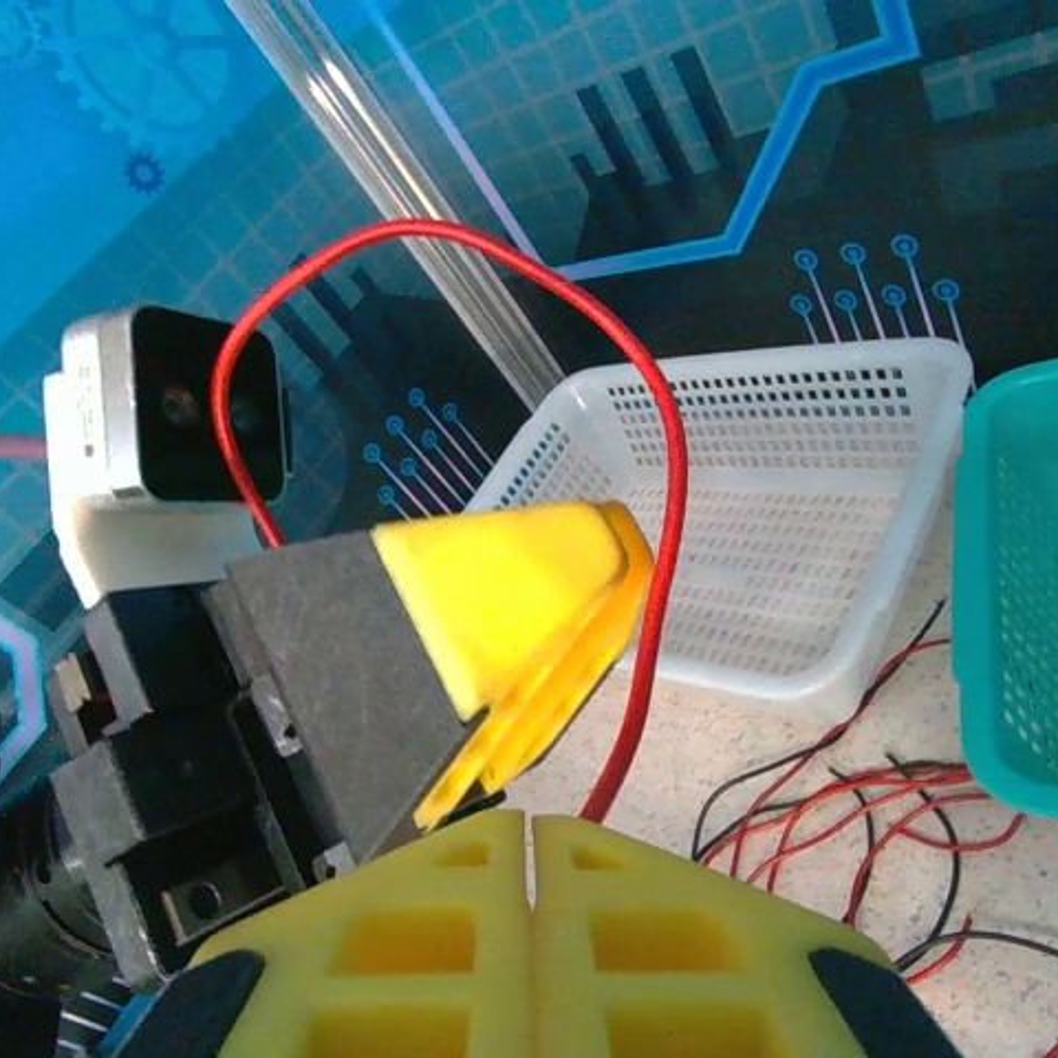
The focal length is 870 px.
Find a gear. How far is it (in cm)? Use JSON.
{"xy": [144, 65], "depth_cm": 64.4}
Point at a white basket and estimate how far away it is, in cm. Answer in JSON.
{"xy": [818, 441], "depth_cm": 62.5}
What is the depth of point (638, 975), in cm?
6.0
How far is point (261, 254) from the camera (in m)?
0.720
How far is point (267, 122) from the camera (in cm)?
71.2
